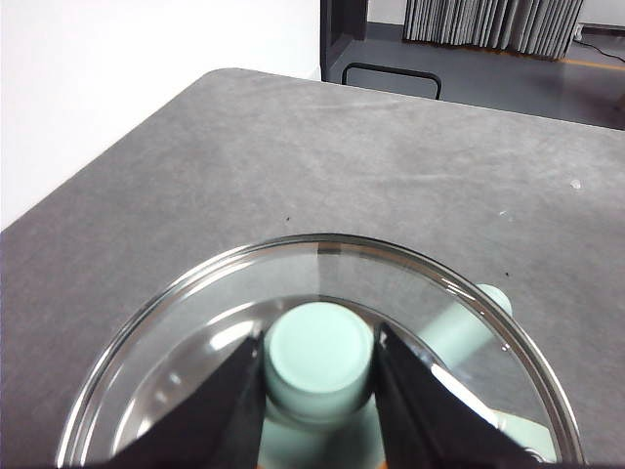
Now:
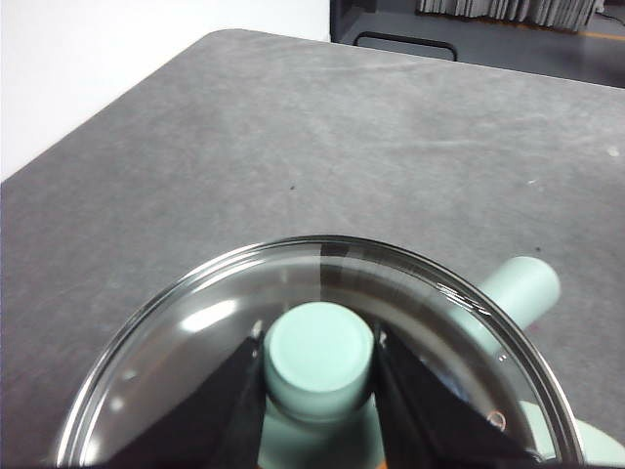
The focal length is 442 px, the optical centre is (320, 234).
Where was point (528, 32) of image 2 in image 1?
[510, 60]
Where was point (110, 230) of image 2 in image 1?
[124, 259]
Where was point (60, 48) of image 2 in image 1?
[76, 93]
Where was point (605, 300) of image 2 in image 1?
[565, 319]
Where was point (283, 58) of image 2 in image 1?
[278, 96]
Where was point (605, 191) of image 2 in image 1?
[568, 221]
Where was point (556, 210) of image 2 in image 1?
[523, 238]
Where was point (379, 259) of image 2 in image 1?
moved
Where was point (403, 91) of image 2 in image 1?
[388, 128]
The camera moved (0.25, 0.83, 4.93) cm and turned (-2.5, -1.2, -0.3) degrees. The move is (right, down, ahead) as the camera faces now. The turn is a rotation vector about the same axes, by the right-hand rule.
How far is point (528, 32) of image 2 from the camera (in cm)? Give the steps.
In image 1: (510, 60)
Lens distortion: small
Without the rotation = (510, 60) rotated by (2.5, 1.2, 0.3) degrees = (526, 37)
Disparity in y = 37 - 32 = 5 px, too small to triangulate
Depth by eye ≈ 284.8 cm
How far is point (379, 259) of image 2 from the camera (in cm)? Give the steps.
In image 1: it moved, so can't triangulate
Depth by eye ≈ 18.4 cm
